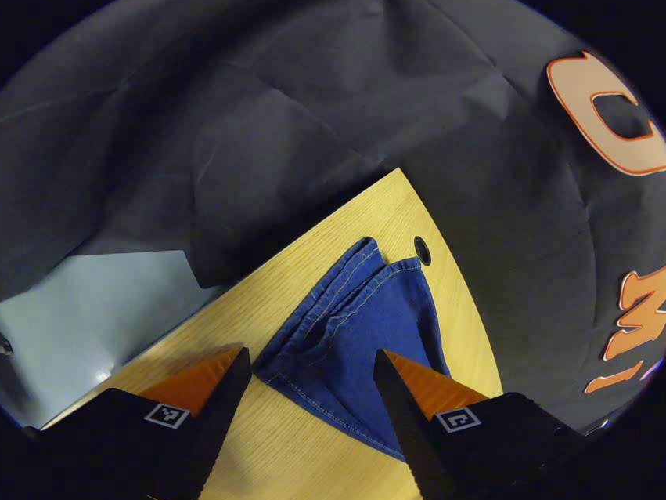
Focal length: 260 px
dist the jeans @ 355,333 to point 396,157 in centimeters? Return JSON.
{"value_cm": 41.5}
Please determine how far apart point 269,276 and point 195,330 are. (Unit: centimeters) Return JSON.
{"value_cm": 7.4}
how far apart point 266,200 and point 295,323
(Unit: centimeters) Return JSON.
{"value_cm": 44.0}
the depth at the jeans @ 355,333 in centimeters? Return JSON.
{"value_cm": 21.1}
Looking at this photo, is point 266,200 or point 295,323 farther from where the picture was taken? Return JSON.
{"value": "point 266,200"}
